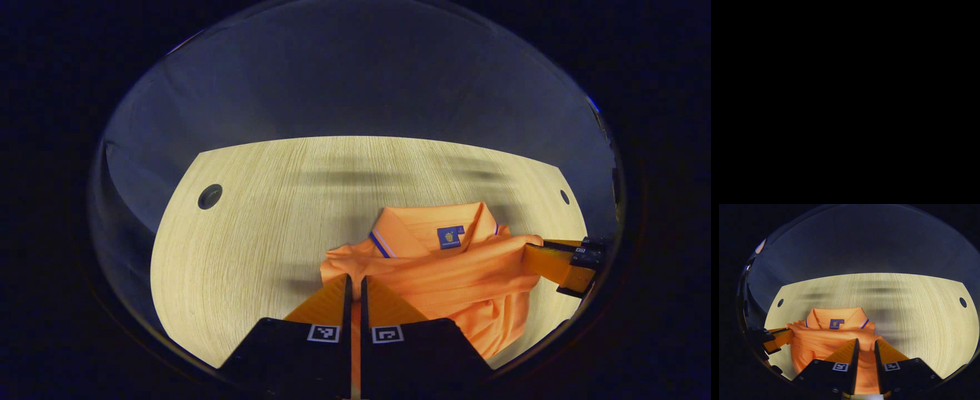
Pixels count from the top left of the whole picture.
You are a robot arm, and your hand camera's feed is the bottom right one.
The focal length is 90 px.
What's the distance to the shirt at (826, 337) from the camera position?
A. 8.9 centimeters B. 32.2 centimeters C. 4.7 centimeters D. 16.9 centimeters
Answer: D. 16.9 centimeters
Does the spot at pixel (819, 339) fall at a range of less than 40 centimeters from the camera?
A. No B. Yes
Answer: B. Yes
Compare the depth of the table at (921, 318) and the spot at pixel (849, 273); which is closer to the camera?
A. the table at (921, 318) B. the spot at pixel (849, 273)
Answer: A. the table at (921, 318)
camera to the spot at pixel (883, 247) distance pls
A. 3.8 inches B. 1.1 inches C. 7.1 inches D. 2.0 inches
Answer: C. 7.1 inches
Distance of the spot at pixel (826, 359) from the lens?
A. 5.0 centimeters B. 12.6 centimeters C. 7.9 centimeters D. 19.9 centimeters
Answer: C. 7.9 centimeters
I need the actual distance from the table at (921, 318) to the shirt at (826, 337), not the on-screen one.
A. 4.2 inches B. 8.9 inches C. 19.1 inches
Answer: B. 8.9 inches
